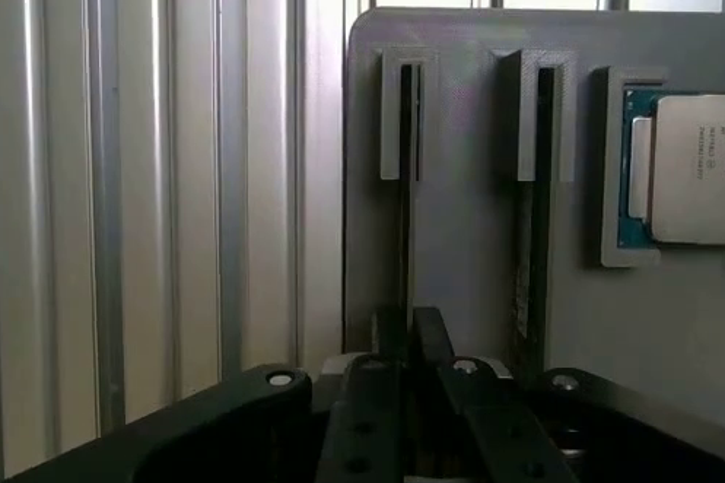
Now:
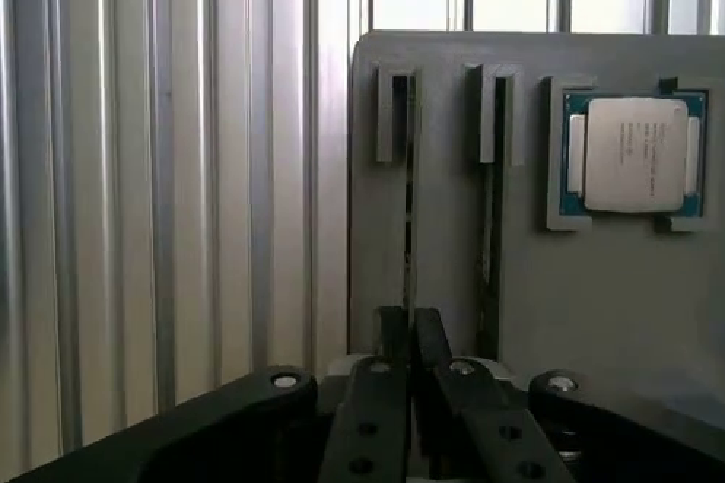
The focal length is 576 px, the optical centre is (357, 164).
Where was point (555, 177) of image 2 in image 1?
[612, 198]
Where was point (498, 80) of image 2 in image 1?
[543, 72]
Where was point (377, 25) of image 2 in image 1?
[380, 1]
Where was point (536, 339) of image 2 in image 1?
hidden
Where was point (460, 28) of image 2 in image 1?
[486, 4]
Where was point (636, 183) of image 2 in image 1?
[719, 205]
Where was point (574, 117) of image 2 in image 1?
[637, 120]
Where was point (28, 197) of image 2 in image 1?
out of view
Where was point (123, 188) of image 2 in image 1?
[56, 208]
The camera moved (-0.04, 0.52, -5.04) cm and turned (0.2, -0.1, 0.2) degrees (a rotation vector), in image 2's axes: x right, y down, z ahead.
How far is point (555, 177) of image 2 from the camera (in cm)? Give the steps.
In image 1: (612, 198)
Lens distortion: small
Corrected for the turn = (612, 198) rotated by (-0.2, 0.1, -0.2) degrees = (613, 199)
Shift in x = 613 - 555 = 58 px
Pixels from centre = 613 - 357 = 256 px
Depth = (focal length * move right - pixels from centre * move ahead) / shift = (576 * (-0.04) - 256 * (-5.04)) / 58 = (-23.04 - (-1290.24)) / 58 = 1267.2 / 58 = 21.8 cm
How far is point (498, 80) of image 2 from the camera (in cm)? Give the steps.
In image 1: (543, 72)
Lens distortion: small
Corrected for the turn = (543, 72) rotated by (-0.2, 0.1, -0.2) degrees = (544, 73)
Shift in x = 544 - 498 = 46 px
Pixels from centre = 544 - 357 = 187 px
Depth = (focal length * move right - pixels from centre * move ahead) / shift = (576 * (-0.04) - 187 * (-5.04)) / 46 = (-23.04 - (-942.48)) / 46 = 919.44 / 46 = 20.0 cm
